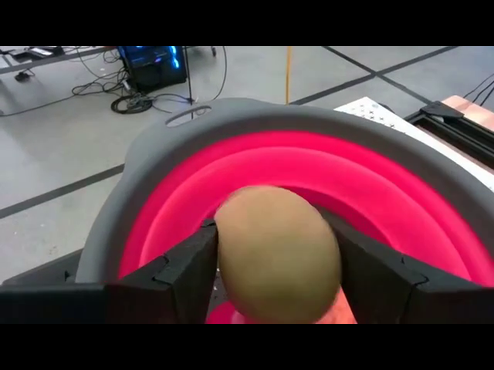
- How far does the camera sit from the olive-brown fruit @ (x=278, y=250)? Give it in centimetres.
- about 8.7 centimeters
